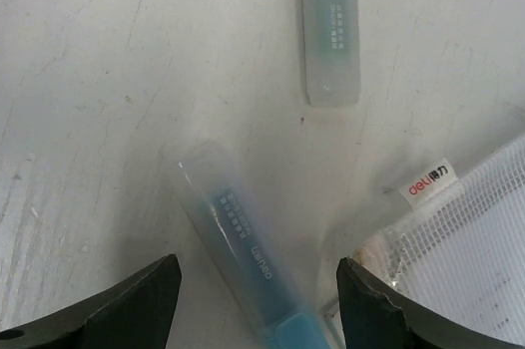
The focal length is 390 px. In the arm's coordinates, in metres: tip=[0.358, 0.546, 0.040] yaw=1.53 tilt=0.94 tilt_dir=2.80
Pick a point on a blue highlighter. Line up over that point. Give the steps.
Blue highlighter: at (280, 317)
Where the gripper would land: (253, 265)
Gap right in the picture ≈ 0.010 m
Gap up in the picture ≈ -0.021 m
Picture right, in the arm's axes = (cos(yaw), sin(yaw)) = (cos(1.53), sin(1.53)) = (0.041, 0.999)
Picture up, in the arm's axes = (-sin(yaw), cos(yaw)) = (-0.999, 0.041)
Move = gap right × picture right + gap up × picture up = 0.010 × (0.041, 0.999) + (-0.021) × (-0.999, 0.041) = (0.021, 0.009) m
Goal = tip + move = (0.358, 0.546) + (0.021, 0.009) = (0.379, 0.555) m
Distance to move = √(0.021² + 0.009²) = 0.023 m
Lined up before the move (within 0.02 m)? 0.023 ≥ 0.02, so no
